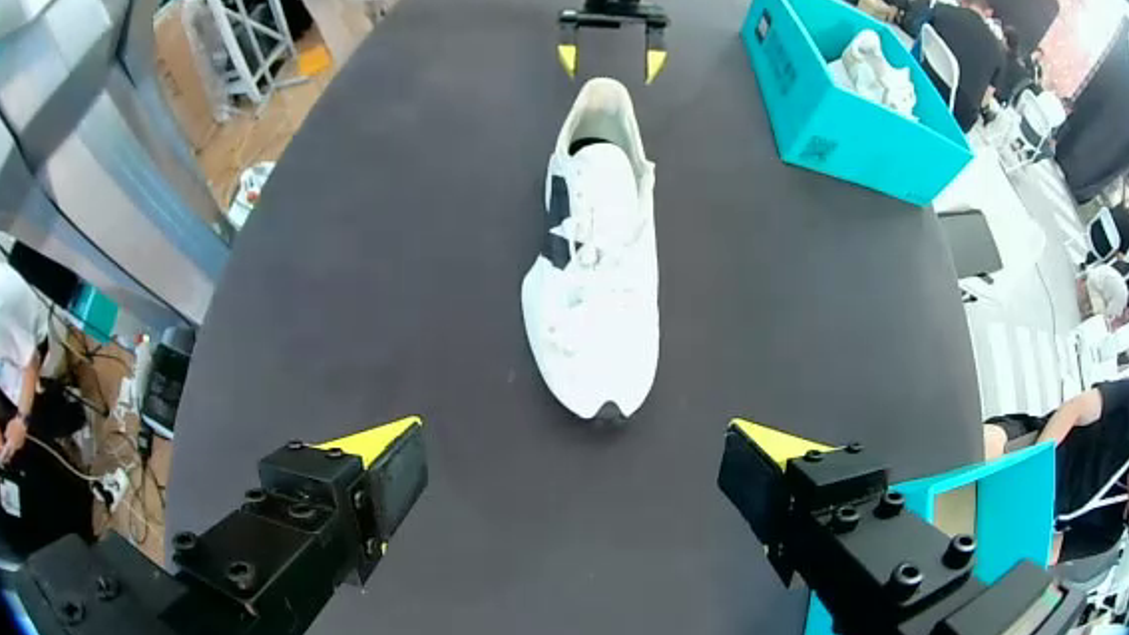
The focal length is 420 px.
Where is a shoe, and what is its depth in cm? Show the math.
Location: (590, 291)
Endpoints: (542, 249), (656, 249)
Apparent size = 656 − 542 = 114 px
Real size ≈ 9.0 cm
Depth = focal length × real size / apparent size = 420 × 9.0 / 114 = 33.2 cm
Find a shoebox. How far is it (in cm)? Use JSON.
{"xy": [829, 132], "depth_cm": 43.0}
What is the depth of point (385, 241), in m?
0.384
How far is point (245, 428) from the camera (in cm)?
28.0
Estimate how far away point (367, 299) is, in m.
0.355
